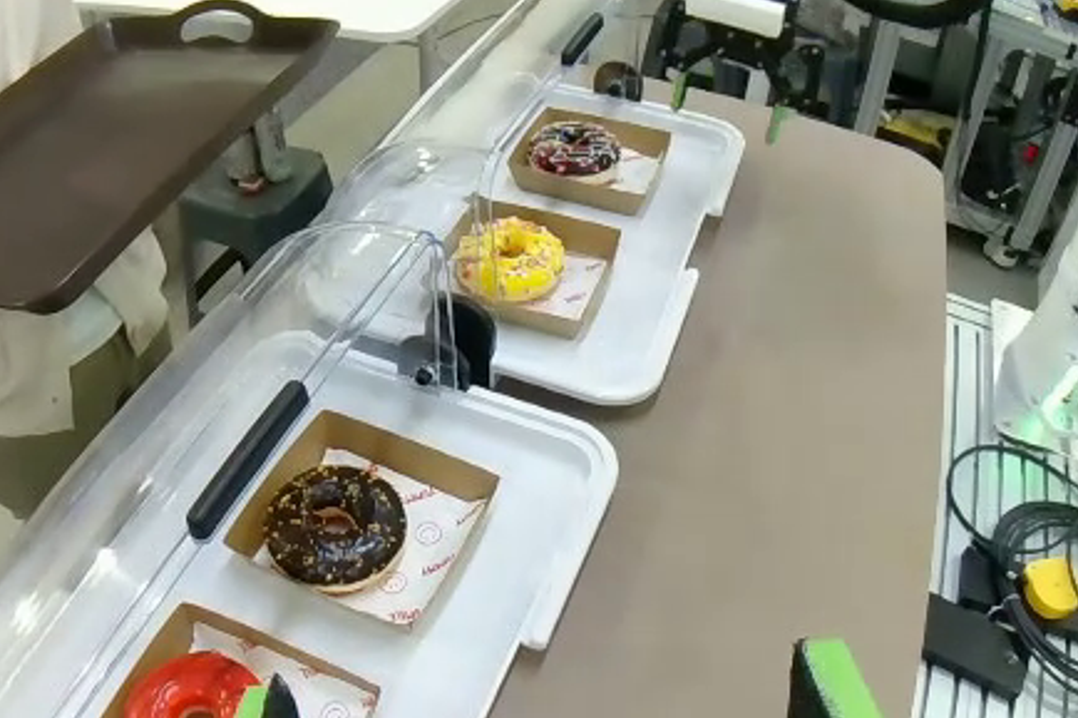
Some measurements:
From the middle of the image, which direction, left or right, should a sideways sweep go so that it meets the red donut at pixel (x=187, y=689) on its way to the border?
Left
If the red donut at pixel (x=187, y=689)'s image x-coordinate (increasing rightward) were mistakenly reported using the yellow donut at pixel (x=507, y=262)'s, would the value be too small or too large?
Too large
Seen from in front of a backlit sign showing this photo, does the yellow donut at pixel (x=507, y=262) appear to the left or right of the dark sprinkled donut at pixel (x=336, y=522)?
Right
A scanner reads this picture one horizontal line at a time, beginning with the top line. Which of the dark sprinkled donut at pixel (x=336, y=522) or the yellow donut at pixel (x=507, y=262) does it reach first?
The yellow donut
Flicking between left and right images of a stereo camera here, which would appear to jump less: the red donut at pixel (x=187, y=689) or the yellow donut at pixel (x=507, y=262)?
The yellow donut
